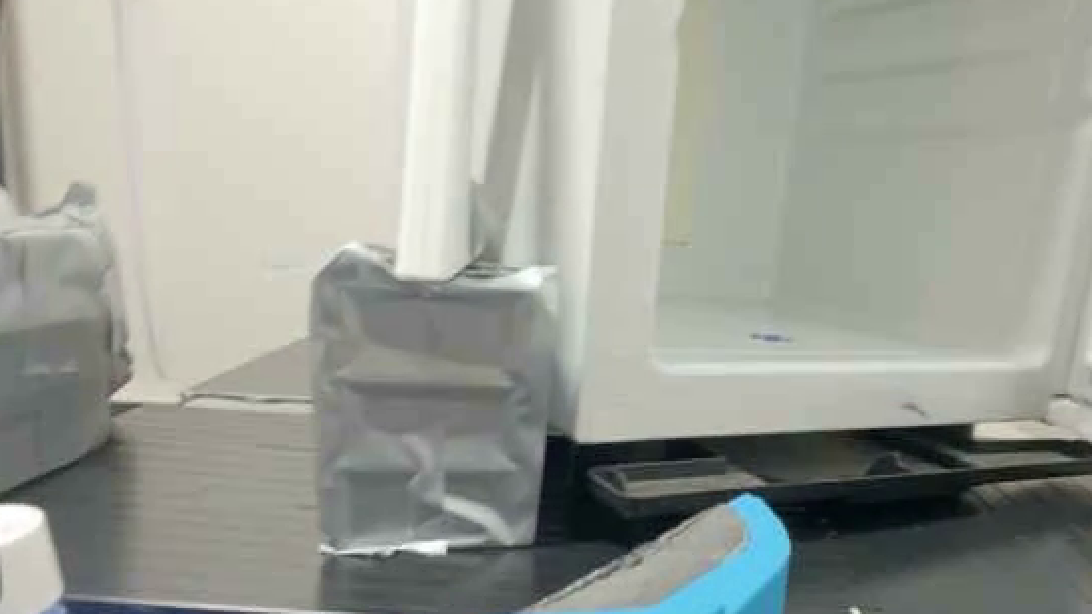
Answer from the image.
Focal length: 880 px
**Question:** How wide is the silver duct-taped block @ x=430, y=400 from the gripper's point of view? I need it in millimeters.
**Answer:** 91

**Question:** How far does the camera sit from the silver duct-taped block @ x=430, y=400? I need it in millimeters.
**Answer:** 353

